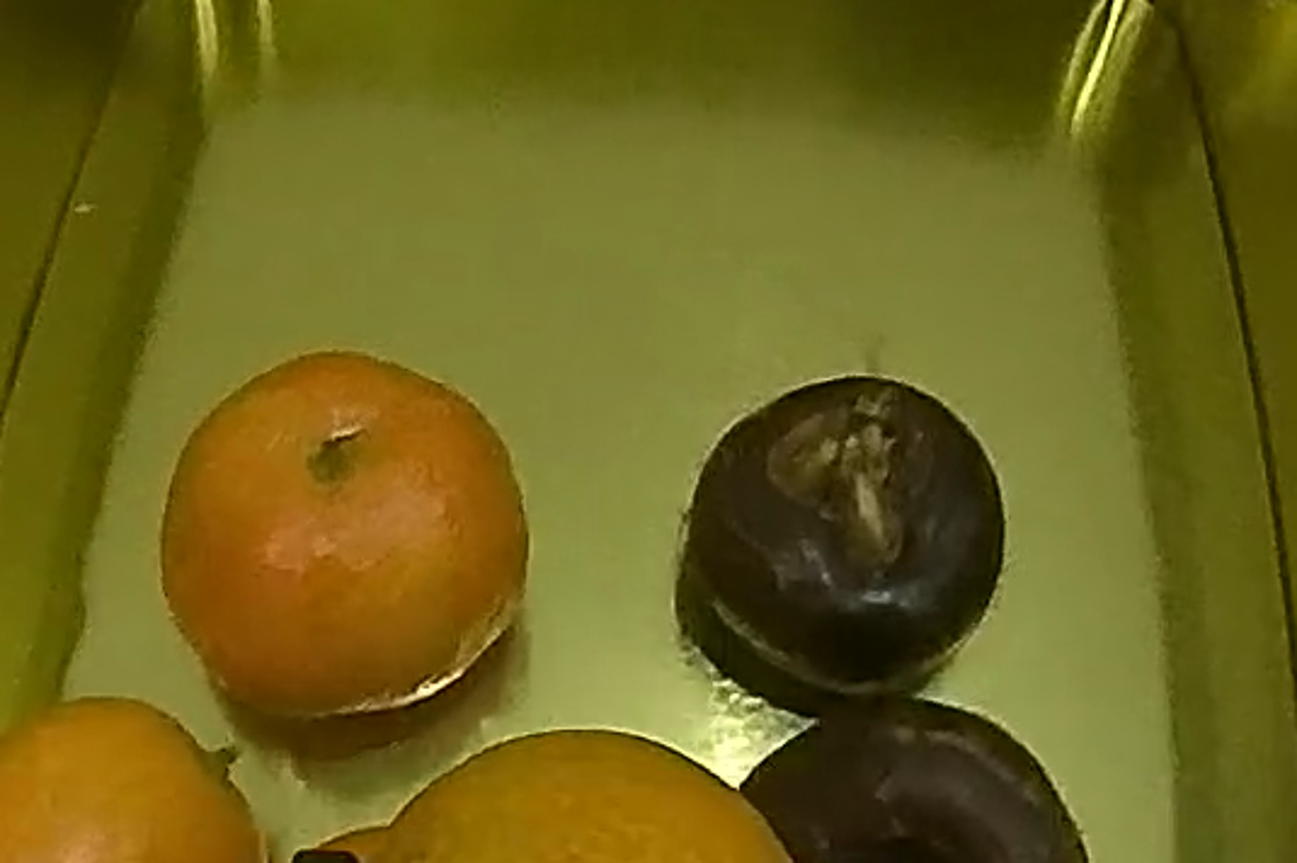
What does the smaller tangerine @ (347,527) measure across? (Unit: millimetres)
Roughly 40 millimetres.

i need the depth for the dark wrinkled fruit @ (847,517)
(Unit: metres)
Roughly 0.167 metres.

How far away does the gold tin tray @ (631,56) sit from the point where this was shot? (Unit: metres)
Roughly 0.225 metres.

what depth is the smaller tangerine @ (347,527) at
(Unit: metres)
Roughly 0.153 metres.

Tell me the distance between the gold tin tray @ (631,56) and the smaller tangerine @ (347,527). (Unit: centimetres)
Roughly 10.6 centimetres.

